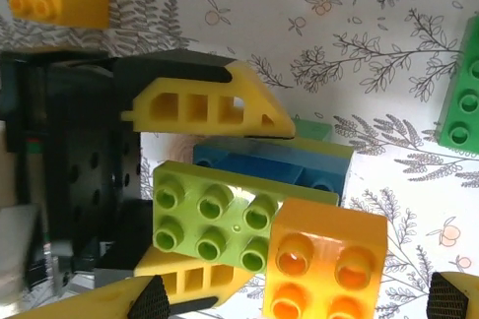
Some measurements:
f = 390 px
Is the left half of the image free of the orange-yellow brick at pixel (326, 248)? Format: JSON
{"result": "yes"}
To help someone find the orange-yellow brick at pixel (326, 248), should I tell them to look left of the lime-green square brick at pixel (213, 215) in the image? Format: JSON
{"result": "no"}
